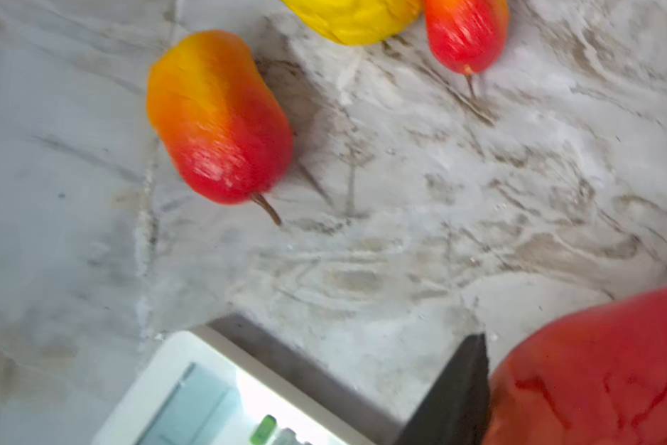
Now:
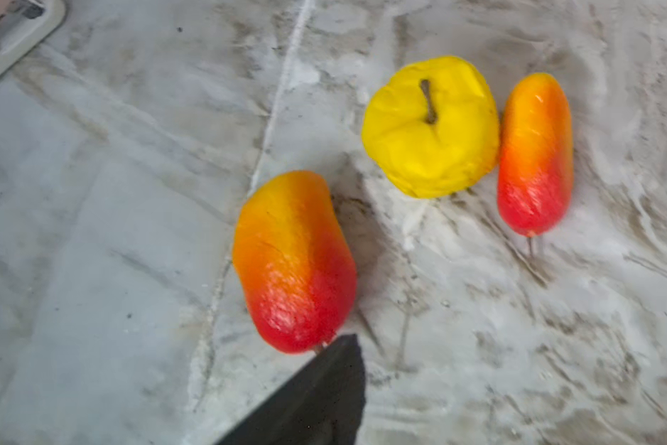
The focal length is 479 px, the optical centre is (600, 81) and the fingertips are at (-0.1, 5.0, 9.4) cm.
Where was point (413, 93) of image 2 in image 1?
out of view
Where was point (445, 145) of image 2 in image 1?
out of view
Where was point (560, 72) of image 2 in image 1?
out of view
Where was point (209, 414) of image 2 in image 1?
[161, 277]
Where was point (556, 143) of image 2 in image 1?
out of view
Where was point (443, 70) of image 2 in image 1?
out of view
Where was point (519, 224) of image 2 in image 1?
[451, 58]
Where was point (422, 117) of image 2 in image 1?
out of view
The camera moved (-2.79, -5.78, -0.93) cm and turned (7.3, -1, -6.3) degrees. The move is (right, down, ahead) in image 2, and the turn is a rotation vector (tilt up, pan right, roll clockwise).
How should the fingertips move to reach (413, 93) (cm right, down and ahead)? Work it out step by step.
Match in image 1: out of view, so can't triangulate
Depth by eye ≈ 23.1 cm
Right of the camera = (x − centre x) × depth / focal length = (413 − 600) × 23.1 / 479 = -9.0 cm
Down from the camera = (y − centre y) × depth / focal length = (93 − 81) × 23.1 / 479 = 0.6 cm
From the fingertips = (right, down, depth) − fingertips = (-9.0, 0.6, 23.1) − (-0.1, 5.0, 9.4) = (-8.9, -4.4, 13.7) cm
Would closing now pinch that exact spot? no
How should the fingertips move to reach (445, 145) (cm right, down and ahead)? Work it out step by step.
Match in image 1: out of view, so can't triangulate
Depth by eye ≈ 22.4 cm
Right of the camera ≈ -7.3 cm
Down from the camera ≈ 2.8 cm
From the fingertips = (right, down, depth) − fingertips = (-7.3, 2.8, 22.4) − (-0.1, 5.0, 9.4) = (-7.2, -2.2, 13.0) cm
Would closing now pinch that exact spot? no
